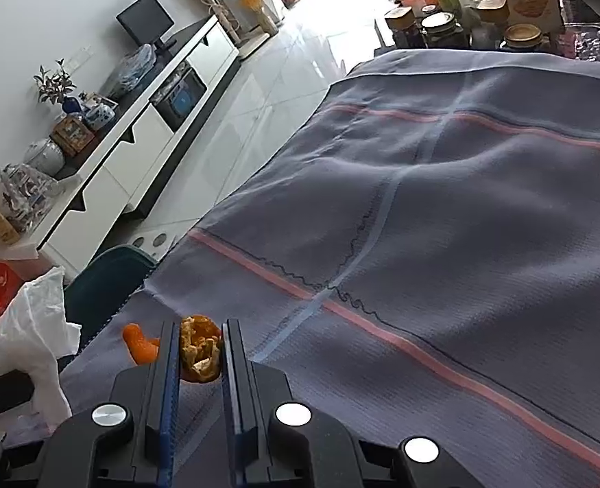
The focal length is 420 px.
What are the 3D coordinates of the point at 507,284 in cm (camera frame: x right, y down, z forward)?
(9.0, 1.8, 16.5)

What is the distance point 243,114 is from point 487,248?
2.119 meters

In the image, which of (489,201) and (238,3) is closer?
(489,201)

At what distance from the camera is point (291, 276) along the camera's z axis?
0.736 feet

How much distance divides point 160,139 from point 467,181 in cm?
196.8

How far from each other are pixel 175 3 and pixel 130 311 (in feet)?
9.897

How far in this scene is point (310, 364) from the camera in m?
0.177

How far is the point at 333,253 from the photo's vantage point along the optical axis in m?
0.221

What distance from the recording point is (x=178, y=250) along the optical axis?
0.275 metres

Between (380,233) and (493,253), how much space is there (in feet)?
0.199

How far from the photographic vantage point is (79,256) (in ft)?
4.970

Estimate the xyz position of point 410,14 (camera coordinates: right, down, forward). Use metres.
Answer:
(0.283, -0.513, 0.849)

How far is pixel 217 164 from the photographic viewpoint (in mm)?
1909

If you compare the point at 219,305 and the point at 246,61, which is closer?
the point at 219,305

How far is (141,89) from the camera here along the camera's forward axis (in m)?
1.919

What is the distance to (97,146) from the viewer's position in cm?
165.3

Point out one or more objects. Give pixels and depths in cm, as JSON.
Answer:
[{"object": "orange peel", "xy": [201, 348], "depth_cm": 11.3}, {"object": "plaid grey cloth", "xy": [478, 233], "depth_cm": 18.6}]

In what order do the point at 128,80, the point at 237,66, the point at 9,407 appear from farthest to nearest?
1. the point at 237,66
2. the point at 128,80
3. the point at 9,407
